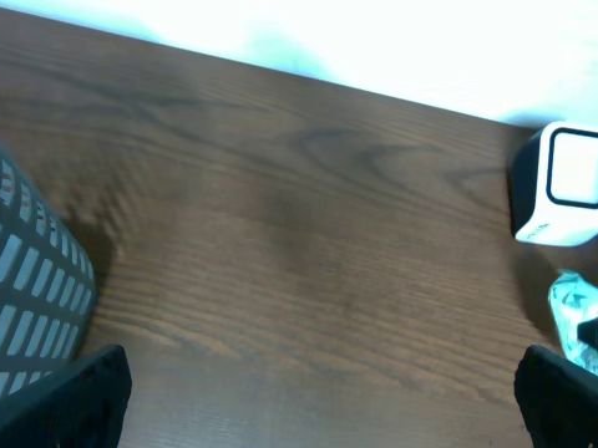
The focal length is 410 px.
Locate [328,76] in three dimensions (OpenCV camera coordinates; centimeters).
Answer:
(3.9, -19.2, 52.4)

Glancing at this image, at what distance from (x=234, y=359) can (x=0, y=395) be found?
0.187 meters

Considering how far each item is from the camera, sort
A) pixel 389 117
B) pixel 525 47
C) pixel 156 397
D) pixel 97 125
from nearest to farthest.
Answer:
pixel 156 397
pixel 525 47
pixel 97 125
pixel 389 117

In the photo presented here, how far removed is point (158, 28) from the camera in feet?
1.671

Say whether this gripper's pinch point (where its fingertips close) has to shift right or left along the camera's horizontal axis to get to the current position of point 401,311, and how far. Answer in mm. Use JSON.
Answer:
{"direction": "right", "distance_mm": 105}

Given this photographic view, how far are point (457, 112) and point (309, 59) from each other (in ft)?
0.682

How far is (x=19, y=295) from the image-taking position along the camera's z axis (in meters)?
0.252

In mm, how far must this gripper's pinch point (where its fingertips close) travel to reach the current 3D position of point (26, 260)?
230

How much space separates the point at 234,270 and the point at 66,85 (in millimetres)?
308

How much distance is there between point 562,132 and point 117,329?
19.71 inches

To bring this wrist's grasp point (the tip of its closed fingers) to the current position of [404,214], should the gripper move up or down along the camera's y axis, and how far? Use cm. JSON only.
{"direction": "up", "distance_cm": 4.5}

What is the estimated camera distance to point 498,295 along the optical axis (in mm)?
439

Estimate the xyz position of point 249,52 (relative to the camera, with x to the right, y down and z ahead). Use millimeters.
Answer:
(-61, -217, 515)

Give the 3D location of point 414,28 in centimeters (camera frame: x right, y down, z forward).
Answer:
(12.4, -21.1, 42.6)

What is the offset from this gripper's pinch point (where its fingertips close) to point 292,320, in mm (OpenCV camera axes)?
(-11, 65, 319)

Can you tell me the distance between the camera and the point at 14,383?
0.269 meters

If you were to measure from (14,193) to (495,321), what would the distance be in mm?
438

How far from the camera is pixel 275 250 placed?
0.440 metres

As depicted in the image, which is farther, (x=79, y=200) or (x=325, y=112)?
(x=325, y=112)

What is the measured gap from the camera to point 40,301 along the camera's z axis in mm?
280

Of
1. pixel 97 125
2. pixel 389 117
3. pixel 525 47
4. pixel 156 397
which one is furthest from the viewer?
pixel 389 117

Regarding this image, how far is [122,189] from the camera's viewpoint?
0.453 m

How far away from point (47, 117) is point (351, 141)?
1.164 ft

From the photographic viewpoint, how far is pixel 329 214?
1.509 ft

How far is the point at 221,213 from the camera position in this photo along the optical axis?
45.1 cm

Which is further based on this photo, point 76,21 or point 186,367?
point 76,21
